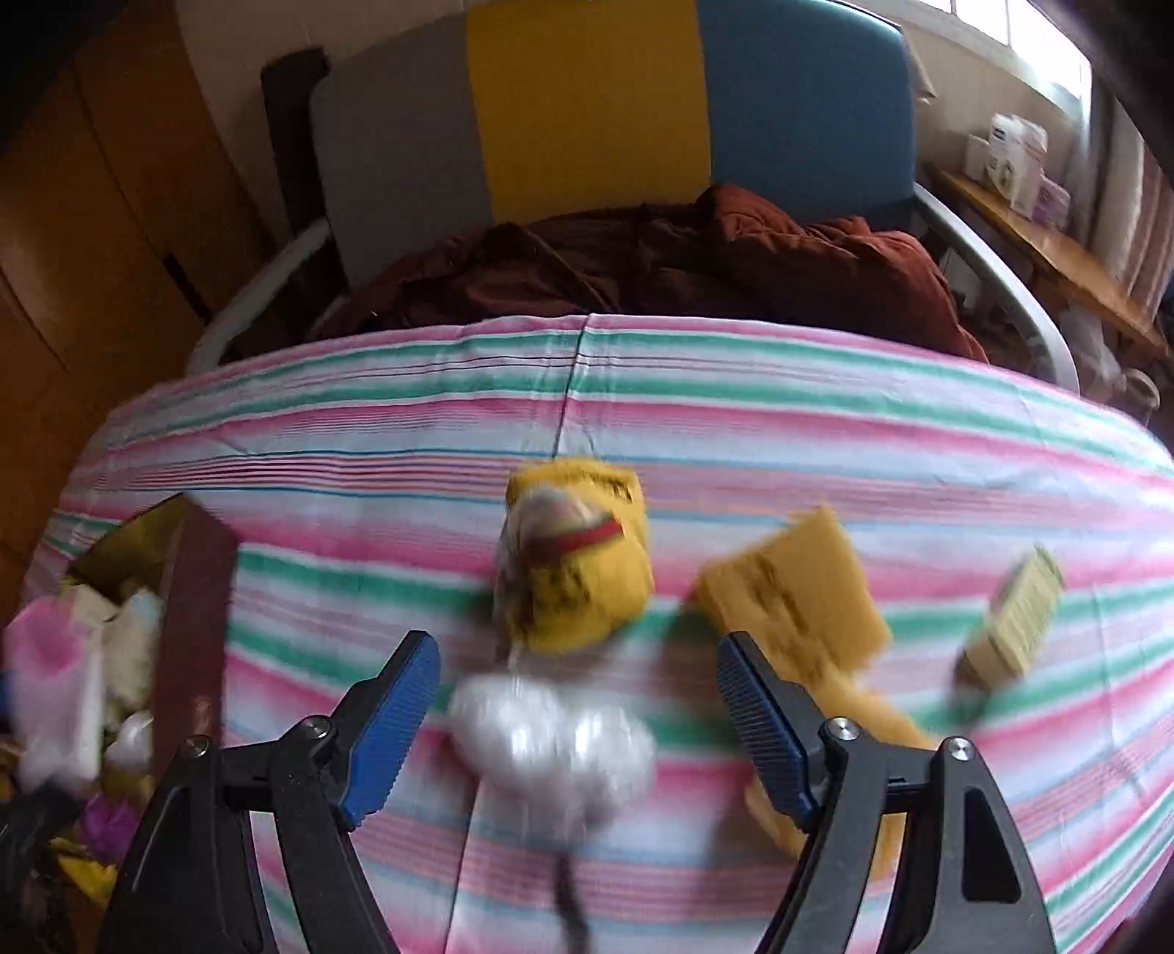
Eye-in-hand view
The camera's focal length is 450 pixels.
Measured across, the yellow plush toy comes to 5.6 centimeters.
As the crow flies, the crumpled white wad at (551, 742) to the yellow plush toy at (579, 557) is 6.1 centimeters.
